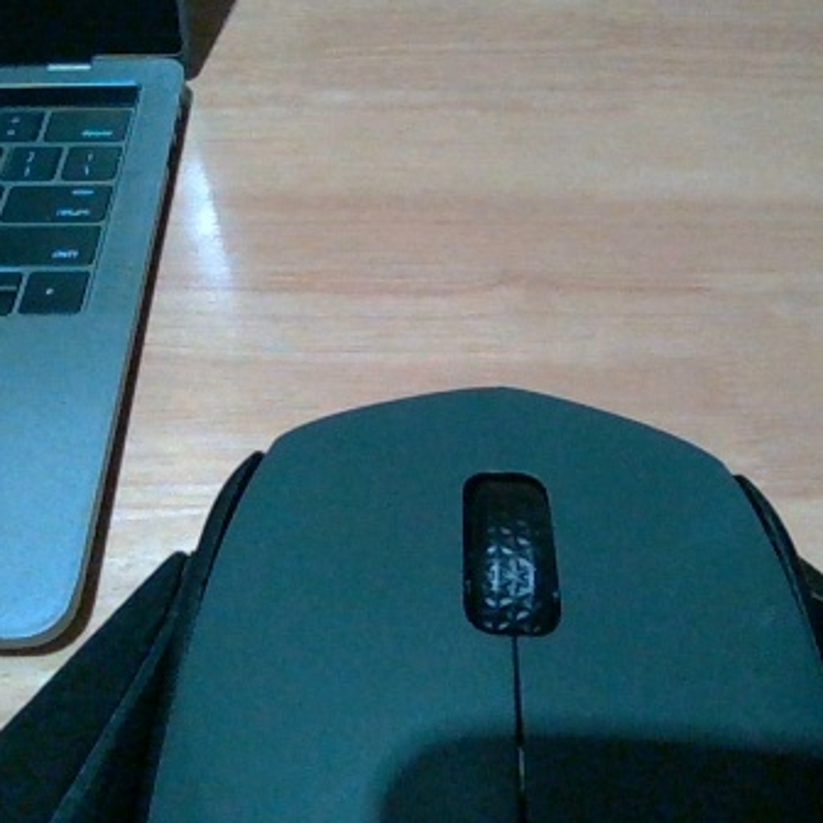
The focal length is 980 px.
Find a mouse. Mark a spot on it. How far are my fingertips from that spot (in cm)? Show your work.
Where the fingertips would meet: at (457, 583), depth ≈ 10.0 cm
Mouse: at (503, 689), depth ≈ 7.6 cm
Forward = object depth - fingertip depth = 7.6 - 10.0 = -2.4 cm
Right of the fingertips ≈ 0.2 cm
Down from the fingertips ≈ 0.3 cm
Total distance = √(forward² + right² + down²) = √((-2.4)² + 0.2² + 0.3²) = 2.4 cm
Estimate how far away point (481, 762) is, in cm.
7.2
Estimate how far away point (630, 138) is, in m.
0.326
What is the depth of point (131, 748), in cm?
7.6
